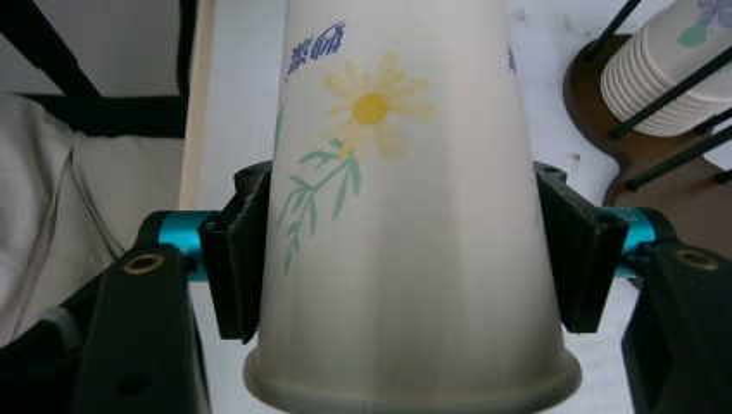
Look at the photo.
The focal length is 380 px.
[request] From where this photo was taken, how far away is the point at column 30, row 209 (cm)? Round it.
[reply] The camera is 32 centimeters from the point at column 30, row 209.
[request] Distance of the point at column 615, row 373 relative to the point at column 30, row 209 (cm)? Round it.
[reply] Best guess: 46 centimeters.
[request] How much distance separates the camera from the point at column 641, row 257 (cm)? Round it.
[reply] I'd say 7 centimeters.
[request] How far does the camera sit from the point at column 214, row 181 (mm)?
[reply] About 243 millimeters from the camera.
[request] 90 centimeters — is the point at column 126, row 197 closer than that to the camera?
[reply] yes
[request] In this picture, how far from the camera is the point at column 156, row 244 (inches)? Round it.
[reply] It's 3 inches away.
